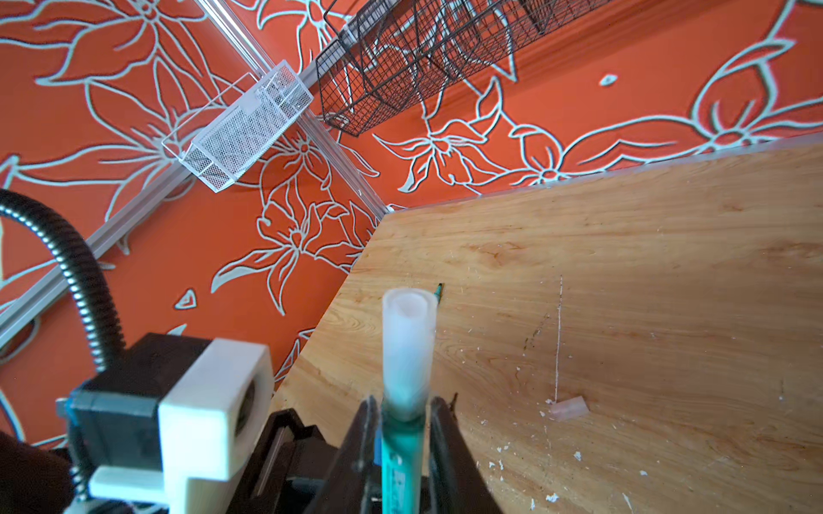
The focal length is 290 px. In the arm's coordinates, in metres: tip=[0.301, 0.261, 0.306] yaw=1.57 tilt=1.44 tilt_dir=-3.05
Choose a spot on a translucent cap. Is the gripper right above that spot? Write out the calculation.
Translucent cap: pixel (407, 347)
Going straight down, the gripper lands at: (398, 413)
Gap right in the image ≈ 0.020 m
Gap up in the image ≈ 0.003 m
Image right, in the arm's axes = (cos(yaw), sin(yaw)) = (cos(1.57), sin(1.57)) = (0.001, 1.000)
Image up, in the arm's axes = (-sin(yaw), cos(yaw)) = (-1.000, 0.001)
Move = gap right · image right + gap up · image up = 0.020 · (0.001, 1.000) + 0.003 · (-1.000, 0.001) = (-0.003, 0.020) m
Goal = tip + move = (0.301, 0.261) + (-0.003, 0.020) = (0.298, 0.281) m
Length of the move = √((-0.003)² + 0.020²) = 0.02022 m
Lined up (within 0.02 m)? 0.02022 ≥ 0.02, so no
